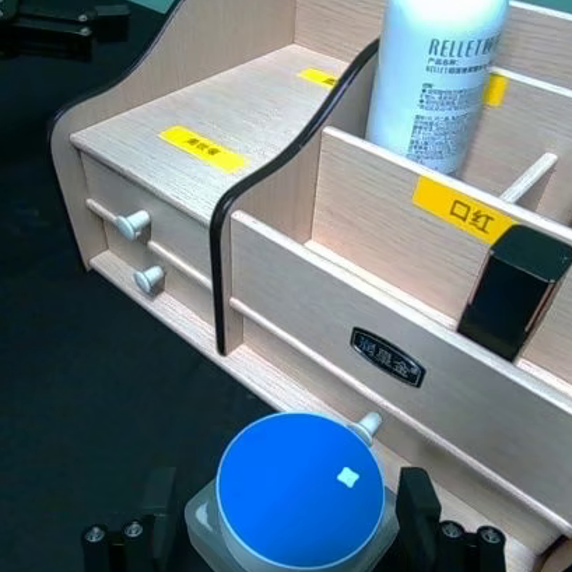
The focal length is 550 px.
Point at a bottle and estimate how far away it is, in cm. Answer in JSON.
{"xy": [444, 20], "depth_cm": 18.9}
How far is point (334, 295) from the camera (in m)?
0.199
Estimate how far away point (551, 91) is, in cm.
22.0
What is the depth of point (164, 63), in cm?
29.2
